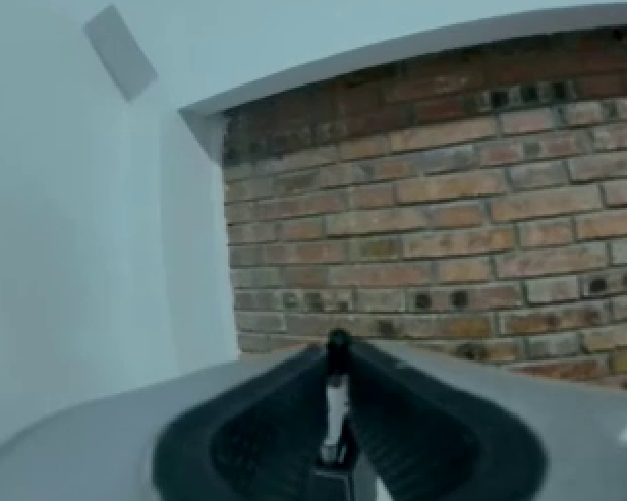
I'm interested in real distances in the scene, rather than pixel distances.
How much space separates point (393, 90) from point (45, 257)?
82.4 centimetres

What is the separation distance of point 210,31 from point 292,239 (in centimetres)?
55.2

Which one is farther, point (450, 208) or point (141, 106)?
point (141, 106)

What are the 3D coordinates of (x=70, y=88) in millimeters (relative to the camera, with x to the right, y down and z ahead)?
(-570, -346, 536)

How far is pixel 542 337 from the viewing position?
20.94 inches

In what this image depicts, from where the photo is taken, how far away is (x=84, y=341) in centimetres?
59.3

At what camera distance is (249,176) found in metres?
0.77

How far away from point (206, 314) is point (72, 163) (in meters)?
0.47

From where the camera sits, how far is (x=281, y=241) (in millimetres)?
746

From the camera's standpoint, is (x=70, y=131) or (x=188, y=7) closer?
(x=70, y=131)

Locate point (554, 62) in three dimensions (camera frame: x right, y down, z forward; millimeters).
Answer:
(503, -368, 449)

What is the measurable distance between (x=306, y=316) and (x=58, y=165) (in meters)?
0.66

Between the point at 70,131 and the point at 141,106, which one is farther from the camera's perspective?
the point at 141,106

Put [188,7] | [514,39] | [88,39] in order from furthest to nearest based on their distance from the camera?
[188,7] → [88,39] → [514,39]

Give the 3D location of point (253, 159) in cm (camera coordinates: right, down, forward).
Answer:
(-15.8, -23.2, 76.1)

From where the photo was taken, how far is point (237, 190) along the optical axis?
0.79m

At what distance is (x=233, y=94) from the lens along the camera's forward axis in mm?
636

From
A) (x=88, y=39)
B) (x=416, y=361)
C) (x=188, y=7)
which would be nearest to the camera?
(x=416, y=361)

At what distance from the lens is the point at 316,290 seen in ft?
2.37

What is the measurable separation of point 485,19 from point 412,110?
0.24 metres

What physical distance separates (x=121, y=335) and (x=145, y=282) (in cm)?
15.2

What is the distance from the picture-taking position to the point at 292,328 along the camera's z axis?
75.8 cm

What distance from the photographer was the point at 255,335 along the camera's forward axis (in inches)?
31.64
